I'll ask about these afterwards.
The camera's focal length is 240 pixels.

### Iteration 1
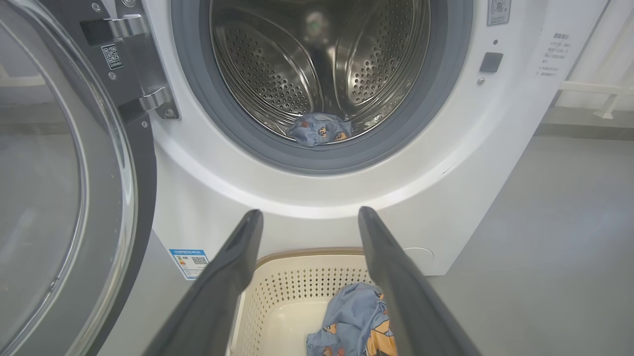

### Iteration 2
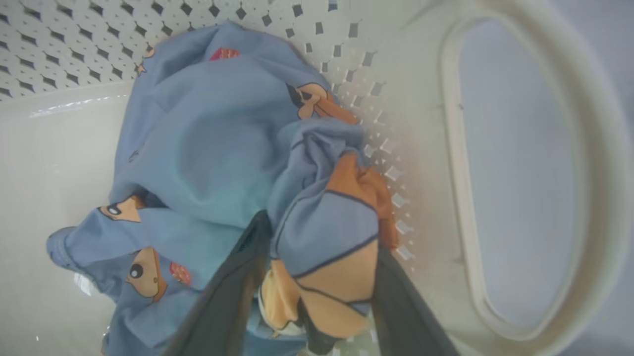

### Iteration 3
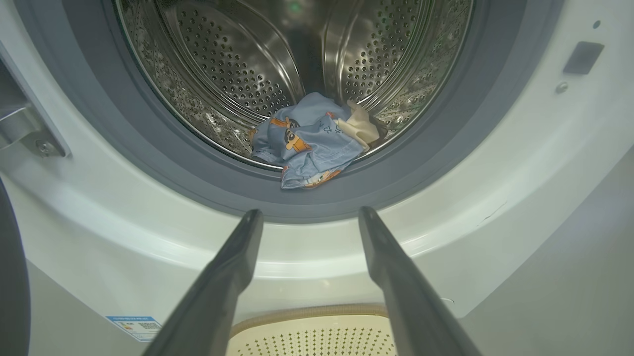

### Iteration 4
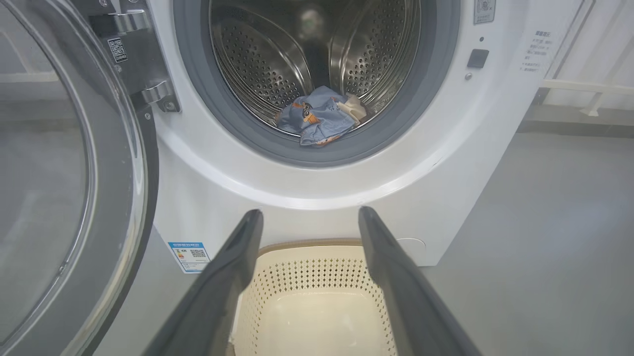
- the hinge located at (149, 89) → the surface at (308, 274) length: 0.422 m
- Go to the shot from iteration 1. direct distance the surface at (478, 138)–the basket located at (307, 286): 0.400 m
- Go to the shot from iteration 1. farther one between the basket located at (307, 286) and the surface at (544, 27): the basket located at (307, 286)
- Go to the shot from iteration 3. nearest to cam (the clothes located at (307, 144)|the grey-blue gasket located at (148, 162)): the grey-blue gasket
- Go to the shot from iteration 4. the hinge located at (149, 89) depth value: 0.269 m
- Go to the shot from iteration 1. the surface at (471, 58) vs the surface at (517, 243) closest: the surface at (471, 58)
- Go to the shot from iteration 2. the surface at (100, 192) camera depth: 0.167 m
